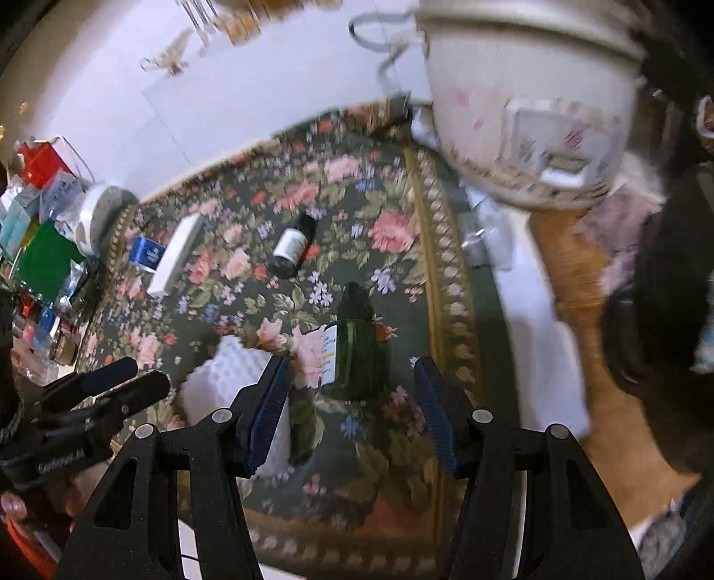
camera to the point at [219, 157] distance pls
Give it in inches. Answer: 17.9
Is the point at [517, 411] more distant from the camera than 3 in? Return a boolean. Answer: true
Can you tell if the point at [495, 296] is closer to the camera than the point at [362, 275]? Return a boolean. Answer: true
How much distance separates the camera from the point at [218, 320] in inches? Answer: 11.1
